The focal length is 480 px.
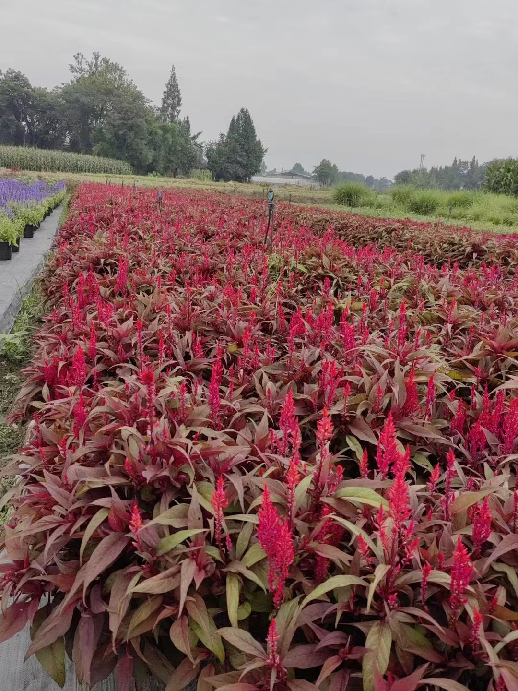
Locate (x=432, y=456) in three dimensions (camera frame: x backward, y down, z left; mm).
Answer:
(-1752, 400, -628)

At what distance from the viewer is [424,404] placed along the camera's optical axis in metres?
1.79

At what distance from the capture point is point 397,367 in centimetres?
176

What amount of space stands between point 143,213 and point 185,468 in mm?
6444

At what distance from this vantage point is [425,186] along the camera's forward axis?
20328 mm

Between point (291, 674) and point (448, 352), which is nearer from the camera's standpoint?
point (291, 674)

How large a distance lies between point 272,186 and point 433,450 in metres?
36.1

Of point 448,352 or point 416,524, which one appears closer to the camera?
point 416,524

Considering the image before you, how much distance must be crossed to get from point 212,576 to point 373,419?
79 cm

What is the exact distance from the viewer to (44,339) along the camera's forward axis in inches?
118

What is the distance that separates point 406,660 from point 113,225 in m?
5.42

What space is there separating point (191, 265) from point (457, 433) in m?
2.80

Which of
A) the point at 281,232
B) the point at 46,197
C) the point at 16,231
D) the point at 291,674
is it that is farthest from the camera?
the point at 46,197

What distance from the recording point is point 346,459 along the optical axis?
161 centimetres

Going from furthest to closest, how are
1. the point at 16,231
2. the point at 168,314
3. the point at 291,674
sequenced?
the point at 16,231
the point at 168,314
the point at 291,674

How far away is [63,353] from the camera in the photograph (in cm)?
204

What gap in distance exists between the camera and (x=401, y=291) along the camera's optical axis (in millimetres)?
3455

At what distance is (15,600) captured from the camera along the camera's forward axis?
1.11 m

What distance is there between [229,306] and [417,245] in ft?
12.4

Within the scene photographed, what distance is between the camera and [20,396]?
6.56ft

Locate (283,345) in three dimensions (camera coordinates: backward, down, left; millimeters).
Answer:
(-2402, -1, -123)

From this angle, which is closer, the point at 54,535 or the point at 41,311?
the point at 54,535

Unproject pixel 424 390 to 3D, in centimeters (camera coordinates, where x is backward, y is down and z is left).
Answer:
(-197, 18, -67)
